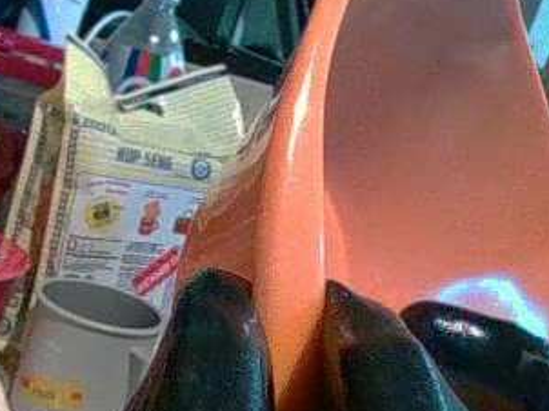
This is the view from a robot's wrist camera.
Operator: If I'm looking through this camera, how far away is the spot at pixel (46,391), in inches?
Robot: Roughly 16.4 inches.
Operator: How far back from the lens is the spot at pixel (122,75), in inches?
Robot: Somewhere near 22.6 inches.
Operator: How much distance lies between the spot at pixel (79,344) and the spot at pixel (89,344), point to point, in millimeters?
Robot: They're about 6 millimeters apart.
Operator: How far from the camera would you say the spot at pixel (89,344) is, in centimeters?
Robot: About 41.1 centimeters.
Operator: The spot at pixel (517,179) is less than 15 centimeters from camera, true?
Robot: no
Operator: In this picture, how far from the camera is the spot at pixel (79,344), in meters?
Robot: I'd say 0.411 meters.
